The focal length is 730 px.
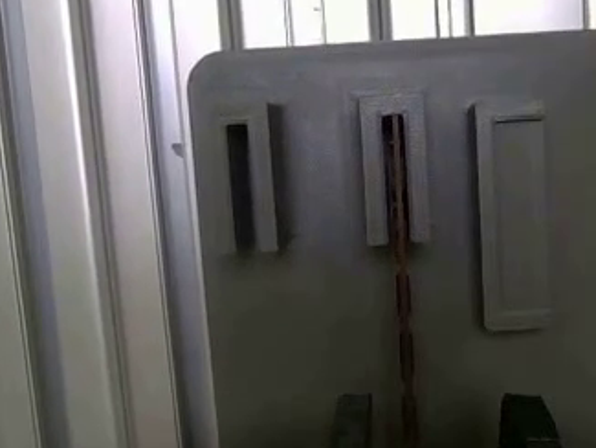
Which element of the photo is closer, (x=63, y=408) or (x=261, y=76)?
(x=261, y=76)

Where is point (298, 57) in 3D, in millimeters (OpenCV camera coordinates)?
(0, -42, 184)

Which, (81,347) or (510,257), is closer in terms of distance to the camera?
(510,257)

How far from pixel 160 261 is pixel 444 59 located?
93 millimetres

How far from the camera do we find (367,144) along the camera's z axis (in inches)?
6.96

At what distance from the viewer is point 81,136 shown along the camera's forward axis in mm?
201

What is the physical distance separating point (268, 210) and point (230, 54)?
42 millimetres

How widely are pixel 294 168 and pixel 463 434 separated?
8.5 centimetres

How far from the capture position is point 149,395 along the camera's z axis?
0.208 metres

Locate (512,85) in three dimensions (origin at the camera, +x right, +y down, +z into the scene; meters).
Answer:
(0.055, -0.035, 0.180)

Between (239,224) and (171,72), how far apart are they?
46mm

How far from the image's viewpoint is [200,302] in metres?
0.204

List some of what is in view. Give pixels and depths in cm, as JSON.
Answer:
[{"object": "grey plastic fixture", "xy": [582, 384], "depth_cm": 18.8}, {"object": "ribbed aluminium table", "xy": [15, 237], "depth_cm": 20.7}]

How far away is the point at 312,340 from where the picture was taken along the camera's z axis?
19.2 cm

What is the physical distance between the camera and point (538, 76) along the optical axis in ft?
0.587

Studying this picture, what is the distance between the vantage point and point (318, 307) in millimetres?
191

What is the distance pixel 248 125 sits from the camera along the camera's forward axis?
0.577 feet
